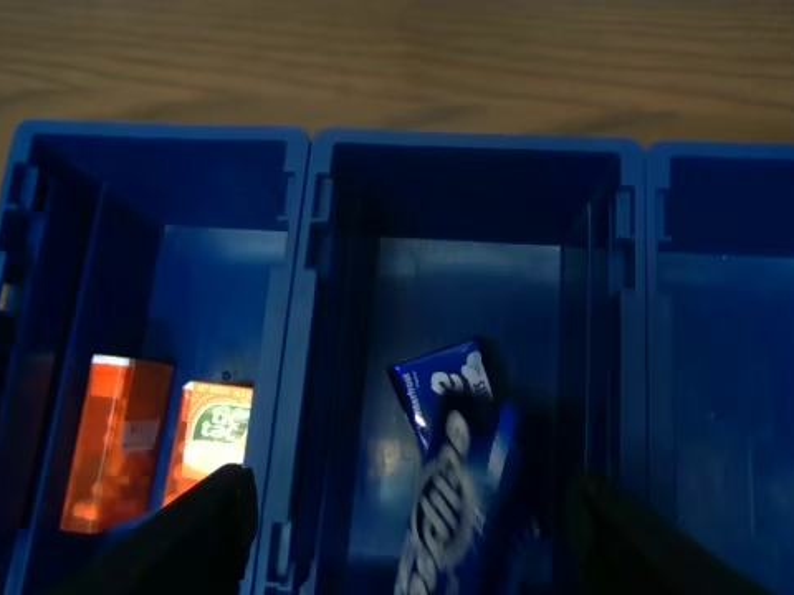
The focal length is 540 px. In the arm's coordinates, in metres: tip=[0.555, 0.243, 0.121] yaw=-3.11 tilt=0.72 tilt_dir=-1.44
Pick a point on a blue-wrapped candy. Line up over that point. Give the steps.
Blue-wrapped candy: at (445, 438)
Going straight down, the gripper lands at: (441, 448)
Offset right in the picture ≈ 0.001 m
Offset up in the picture ≈ 0.003 m
Picture right, in the arm's axes = (cos(yaw), sin(yaw)) = (cos(-3.11), sin(-3.11)) = (-1.000, -0.032)
Picture up, in the arm's axes = (-sin(yaw), cos(yaw)) = (0.032, -1.000)
Move = offset right * picture right + offset up * picture up = 0.001 * (-1.000, -0.032) + 0.003 * (0.032, -1.000) = (-0.001, -0.003) m
Target = tip + move = (0.555, 0.243) + (-0.001, -0.003) = (0.554, 0.240) m
Length of the move = sqrt((-0.001)^2 + (-0.003)^2) = 0.003 m
Lined up to begin with (within 0.02 m)? 0.003 < 0.02, so yes
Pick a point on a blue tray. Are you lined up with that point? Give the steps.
Blue tray: at (156, 136)
Going straight down, the gripper lands at: (441, 448)
Offset right in the picture ≈ -0.092 m
Offset up in the picture ≈ 0.097 m
Picture right, in the arm's axes = (cos(yaw), sin(yaw)) = (cos(-3.11), sin(-3.11)) = (-1.000, -0.032)
Picture up, in the arm's axes = (-sin(yaw), cos(yaw)) = (0.032, -1.000)
Move = offset right * picture right + offset up * picture up = -0.092 * (-1.000, -0.032) + 0.097 * (0.032, -1.000) = (0.095, -0.094) m
Target = tip + move = (0.555, 0.243) + (0.095, -0.094) = (0.650, 0.149) m
Length of the move = sqrt(0.095^2 + (-0.094)^2) = 0.134 m
Lined up (within 0.02 m)? 0.134 >= 0.02, so no
